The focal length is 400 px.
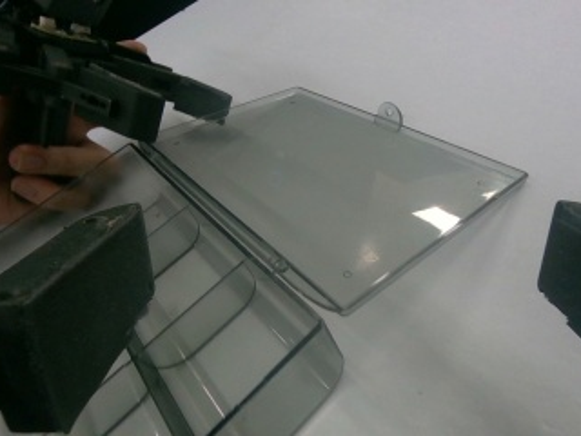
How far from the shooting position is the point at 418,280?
17.2cm

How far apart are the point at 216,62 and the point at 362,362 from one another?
327 millimetres

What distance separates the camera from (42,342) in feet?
0.189

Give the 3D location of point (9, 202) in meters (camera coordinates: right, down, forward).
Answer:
(-0.180, -0.010, 0.265)

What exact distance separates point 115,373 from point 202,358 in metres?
0.044

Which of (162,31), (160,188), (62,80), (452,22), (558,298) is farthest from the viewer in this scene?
(162,31)

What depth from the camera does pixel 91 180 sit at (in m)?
0.263

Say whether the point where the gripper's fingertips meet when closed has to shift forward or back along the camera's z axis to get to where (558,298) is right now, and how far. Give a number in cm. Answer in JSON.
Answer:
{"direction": "back", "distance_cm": 3.6}

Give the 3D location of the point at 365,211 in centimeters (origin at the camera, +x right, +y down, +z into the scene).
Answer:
(4.0, -0.3, 20.7)

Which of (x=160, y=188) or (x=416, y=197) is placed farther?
(x=160, y=188)

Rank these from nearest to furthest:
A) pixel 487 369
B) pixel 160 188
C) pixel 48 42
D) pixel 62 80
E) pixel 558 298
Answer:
pixel 558 298 → pixel 487 369 → pixel 62 80 → pixel 48 42 → pixel 160 188

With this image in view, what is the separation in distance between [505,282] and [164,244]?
0.183 metres

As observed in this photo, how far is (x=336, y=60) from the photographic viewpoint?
319 mm

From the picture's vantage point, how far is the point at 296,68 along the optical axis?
332 mm

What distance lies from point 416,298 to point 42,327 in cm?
14.2

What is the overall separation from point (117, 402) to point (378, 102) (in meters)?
0.228

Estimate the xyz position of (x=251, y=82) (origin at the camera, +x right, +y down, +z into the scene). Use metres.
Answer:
(-0.033, -0.116, 0.339)

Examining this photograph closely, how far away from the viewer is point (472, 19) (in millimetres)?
296

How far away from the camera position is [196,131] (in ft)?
1.033

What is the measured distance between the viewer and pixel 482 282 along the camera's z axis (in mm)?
161

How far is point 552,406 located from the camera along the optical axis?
12.6cm

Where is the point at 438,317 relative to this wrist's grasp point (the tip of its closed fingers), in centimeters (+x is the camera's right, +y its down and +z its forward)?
(4.4, 3.4, 4.6)

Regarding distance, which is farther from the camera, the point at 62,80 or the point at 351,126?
the point at 351,126

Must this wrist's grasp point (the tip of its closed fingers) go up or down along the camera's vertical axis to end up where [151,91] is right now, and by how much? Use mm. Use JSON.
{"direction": "up", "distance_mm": 65}

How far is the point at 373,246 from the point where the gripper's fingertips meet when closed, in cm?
8.4

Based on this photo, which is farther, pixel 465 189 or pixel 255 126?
pixel 255 126

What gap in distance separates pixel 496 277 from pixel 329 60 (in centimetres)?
23.0
